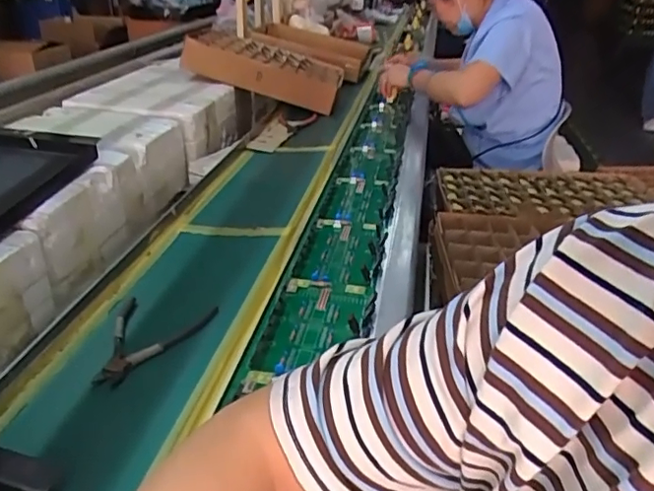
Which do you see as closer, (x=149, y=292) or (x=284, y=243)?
(x=149, y=292)

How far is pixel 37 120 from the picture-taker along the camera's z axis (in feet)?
3.382

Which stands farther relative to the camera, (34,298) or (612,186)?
(612,186)

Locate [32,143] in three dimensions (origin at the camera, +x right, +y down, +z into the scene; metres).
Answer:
(-0.457, -0.159, 0.852)

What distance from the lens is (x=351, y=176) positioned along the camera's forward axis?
100.5cm

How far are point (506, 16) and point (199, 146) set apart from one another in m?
0.796

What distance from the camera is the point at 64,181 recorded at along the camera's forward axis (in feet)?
2.661

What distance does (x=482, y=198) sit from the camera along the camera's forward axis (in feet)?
3.326

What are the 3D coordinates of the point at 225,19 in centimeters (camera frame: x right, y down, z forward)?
(-45.3, -100.4, 243.4)

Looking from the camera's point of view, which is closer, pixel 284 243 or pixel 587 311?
pixel 587 311

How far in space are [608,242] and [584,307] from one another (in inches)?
1.21

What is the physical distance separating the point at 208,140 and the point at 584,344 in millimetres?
1065

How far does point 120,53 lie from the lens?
2.067 metres

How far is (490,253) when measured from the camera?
0.789m

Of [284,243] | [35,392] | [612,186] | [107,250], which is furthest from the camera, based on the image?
[612,186]

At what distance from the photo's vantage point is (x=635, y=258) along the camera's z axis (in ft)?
0.742

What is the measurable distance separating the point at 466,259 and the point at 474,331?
51.6 cm

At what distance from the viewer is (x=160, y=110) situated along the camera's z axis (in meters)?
1.093

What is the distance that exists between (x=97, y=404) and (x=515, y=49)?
3.782ft

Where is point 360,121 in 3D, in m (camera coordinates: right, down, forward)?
(0.083, -0.303, 1.341)

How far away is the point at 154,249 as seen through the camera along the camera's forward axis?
769mm

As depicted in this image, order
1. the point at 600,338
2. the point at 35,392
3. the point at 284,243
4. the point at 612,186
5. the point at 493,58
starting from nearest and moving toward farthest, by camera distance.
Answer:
1. the point at 600,338
2. the point at 35,392
3. the point at 284,243
4. the point at 612,186
5. the point at 493,58

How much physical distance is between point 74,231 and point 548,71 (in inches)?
44.35
